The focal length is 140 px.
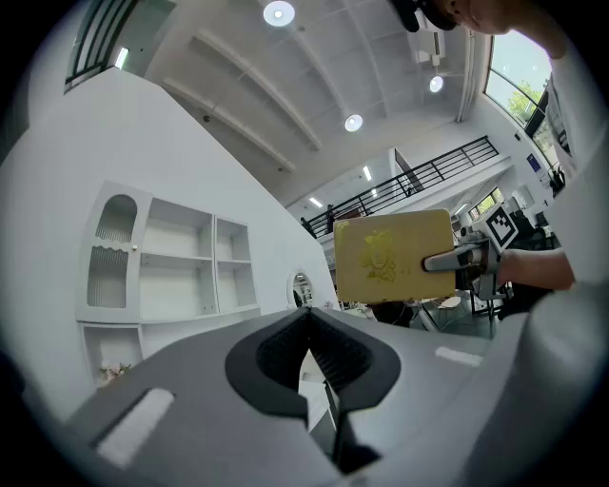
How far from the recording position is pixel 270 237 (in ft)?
5.45

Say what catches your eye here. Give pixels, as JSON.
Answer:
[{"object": "book", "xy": [392, 254]}]

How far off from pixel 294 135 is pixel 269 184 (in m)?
2.00

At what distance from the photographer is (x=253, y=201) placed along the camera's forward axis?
1631 mm

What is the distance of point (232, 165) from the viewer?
149.4cm

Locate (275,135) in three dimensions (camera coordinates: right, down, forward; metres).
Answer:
(-0.988, -3.483, 4.020)

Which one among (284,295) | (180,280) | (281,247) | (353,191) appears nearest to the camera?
(180,280)

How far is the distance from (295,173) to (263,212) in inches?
160.79

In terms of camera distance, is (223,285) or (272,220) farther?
(272,220)

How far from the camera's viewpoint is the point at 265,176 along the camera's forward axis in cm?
499.8

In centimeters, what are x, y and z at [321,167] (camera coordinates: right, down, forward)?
(57.8, -276.8, 500.3)

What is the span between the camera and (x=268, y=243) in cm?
159.2

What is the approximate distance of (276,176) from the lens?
16.658ft

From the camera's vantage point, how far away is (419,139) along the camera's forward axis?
3809mm

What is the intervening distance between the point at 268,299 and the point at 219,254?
24.20 inches

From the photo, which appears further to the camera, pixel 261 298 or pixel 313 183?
pixel 313 183

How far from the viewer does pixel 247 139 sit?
377.7cm

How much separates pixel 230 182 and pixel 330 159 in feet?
14.74
